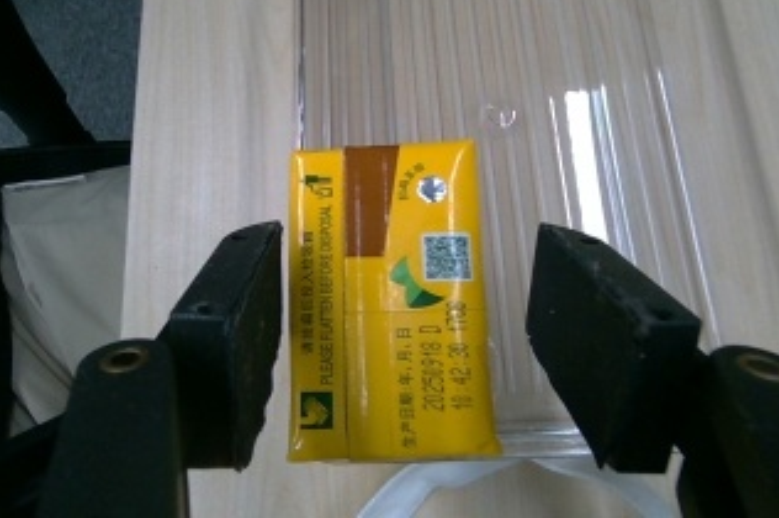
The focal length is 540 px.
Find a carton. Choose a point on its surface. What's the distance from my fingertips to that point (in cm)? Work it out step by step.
Where the fingertips would meet: at (396, 263), depth ≈ 11.2 cm
Carton: at (393, 297), depth ≈ 10.3 cm
Forward = object depth − fingertip depth = 10.3 − 11.2 = -0.9 cm
Right of the fingertips ≈ -0.1 cm
Down from the fingertips ≈ 0.6 cm
Total distance = √(forward² + right² + down²) = √((-0.9)² + (-0.1)² + 0.6²) = 1.1 cm
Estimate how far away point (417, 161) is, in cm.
11.1
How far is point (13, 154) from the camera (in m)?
0.447
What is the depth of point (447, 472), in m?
0.186
